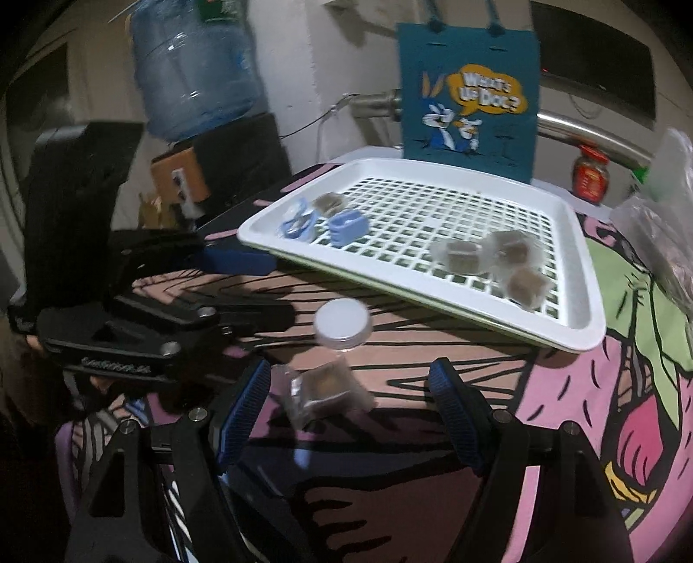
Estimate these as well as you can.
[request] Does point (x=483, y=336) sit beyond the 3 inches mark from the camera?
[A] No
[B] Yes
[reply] B
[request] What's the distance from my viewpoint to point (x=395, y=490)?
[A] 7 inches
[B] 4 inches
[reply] B
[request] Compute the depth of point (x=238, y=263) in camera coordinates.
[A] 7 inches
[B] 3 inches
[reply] A
